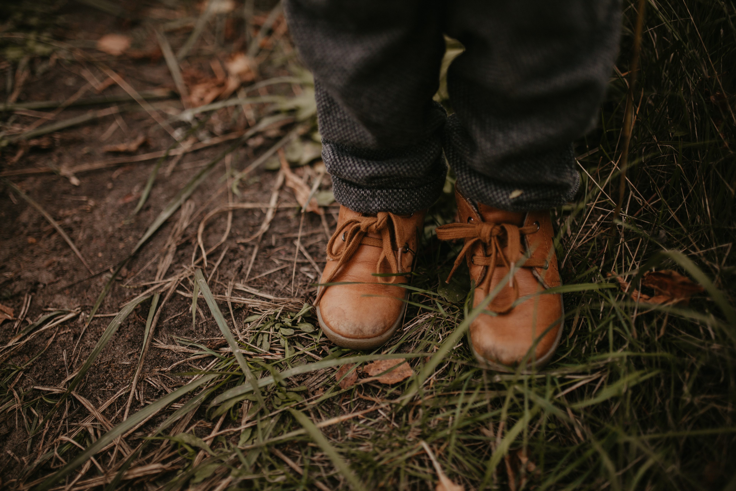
[request] Longest visible extent of the brown leaf on ground located at (662, 288)?
A: 0.067 m
B: 0.143 m
[reply] A: 0.067 m
[request] What's the range from the camera to the brown leather boot located at (530, 279)?
A: 0.543 m
B: 0.351 m
[reply] B: 0.351 m
[request] In this picture, how far from the camera is the boot shoelace located at (495, 252)?
A: 0.348 m
B: 0.222 m
[reply] A: 0.348 m
[request] Compute the depth of the boot toe cap located at (360, 311) in camera coordinates.
A: 0.544 m
B: 0.356 m
[reply] B: 0.356 m
[request] What is the maximum extent of the rolled-up trouser cuff located at (512, 191)?
A: 0.085 m
B: 0.176 m
C: 0.756 m
D: 0.365 m
[reply] A: 0.085 m
[request] I'm curious how long the boot toe cap located at (360, 311) is.
A: 0.018 m
B: 0.028 m
C: 0.065 m
D: 0.043 m
[reply] C: 0.065 m
[request] Roughly how far is the brown leaf on ground located at (662, 288) from the brown leather boot located at (530, 279) in the actual scene?
A: 0.183 m
B: 0.087 m
[reply] B: 0.087 m
